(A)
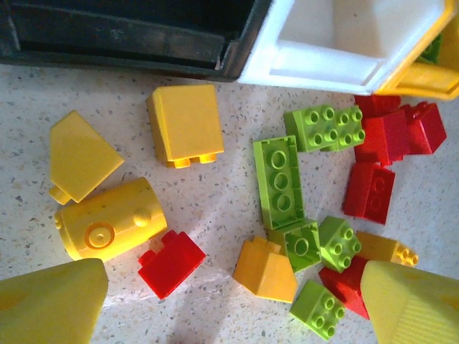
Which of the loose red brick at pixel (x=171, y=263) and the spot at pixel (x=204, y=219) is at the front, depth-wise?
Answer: the loose red brick at pixel (x=171, y=263)
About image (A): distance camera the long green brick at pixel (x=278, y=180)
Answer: about 20.6cm
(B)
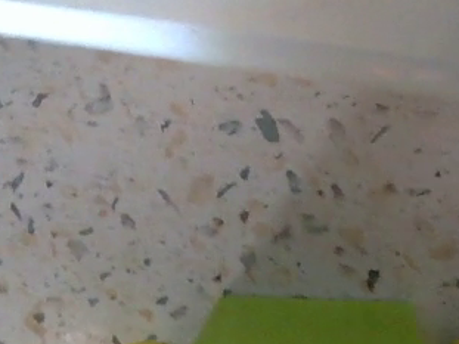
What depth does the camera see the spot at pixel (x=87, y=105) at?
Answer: about 9.5cm
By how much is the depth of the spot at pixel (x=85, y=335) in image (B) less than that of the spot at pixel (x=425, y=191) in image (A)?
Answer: 20.9cm
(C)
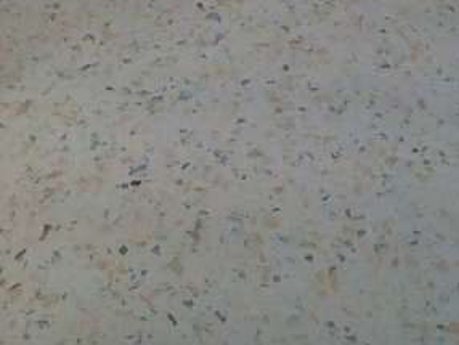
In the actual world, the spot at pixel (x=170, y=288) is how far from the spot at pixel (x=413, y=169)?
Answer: about 7.9cm
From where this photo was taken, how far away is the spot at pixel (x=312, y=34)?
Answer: about 21.3cm
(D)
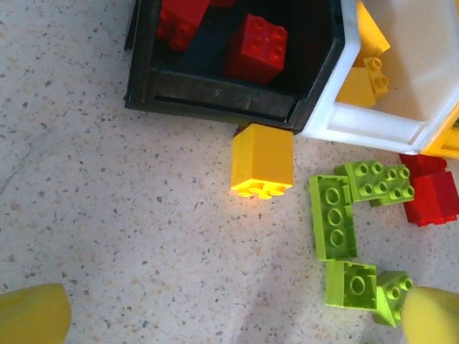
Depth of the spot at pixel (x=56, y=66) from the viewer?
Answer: about 20.9cm
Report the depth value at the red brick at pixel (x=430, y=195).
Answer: about 28.3cm
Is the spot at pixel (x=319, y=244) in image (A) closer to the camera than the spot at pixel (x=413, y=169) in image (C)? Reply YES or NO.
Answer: NO
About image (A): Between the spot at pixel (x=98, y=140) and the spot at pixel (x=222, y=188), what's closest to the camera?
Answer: the spot at pixel (x=98, y=140)
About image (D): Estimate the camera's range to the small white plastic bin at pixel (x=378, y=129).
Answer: about 25.9cm
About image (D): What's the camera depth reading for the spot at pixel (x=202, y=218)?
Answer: about 22.5cm
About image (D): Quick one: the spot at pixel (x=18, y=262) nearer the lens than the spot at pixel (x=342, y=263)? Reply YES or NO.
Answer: YES
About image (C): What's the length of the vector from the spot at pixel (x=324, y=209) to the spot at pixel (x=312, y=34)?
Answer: about 6.6cm
